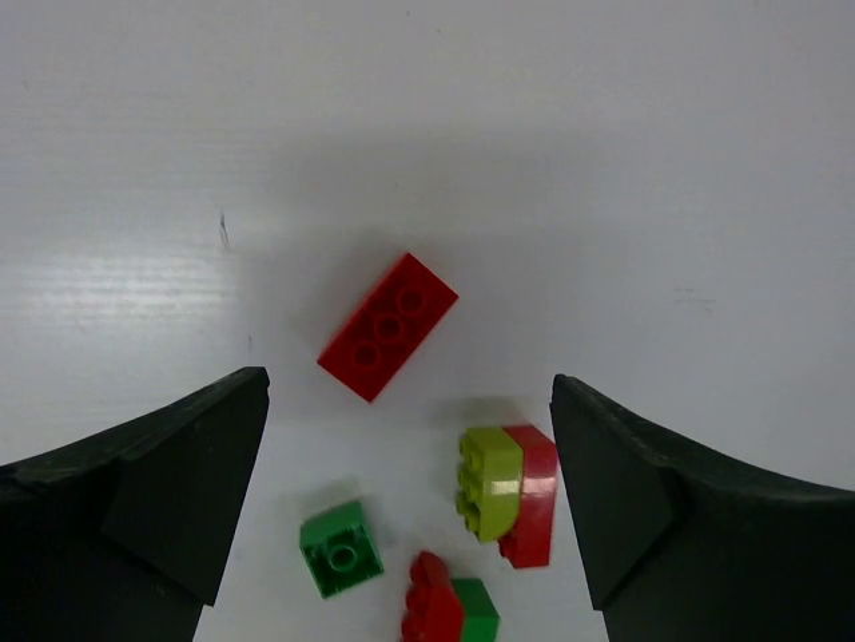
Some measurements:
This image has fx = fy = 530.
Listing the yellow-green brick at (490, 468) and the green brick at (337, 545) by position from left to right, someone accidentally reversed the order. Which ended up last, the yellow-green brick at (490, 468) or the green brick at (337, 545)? the green brick
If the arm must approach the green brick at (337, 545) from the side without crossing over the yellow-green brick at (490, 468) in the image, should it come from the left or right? left
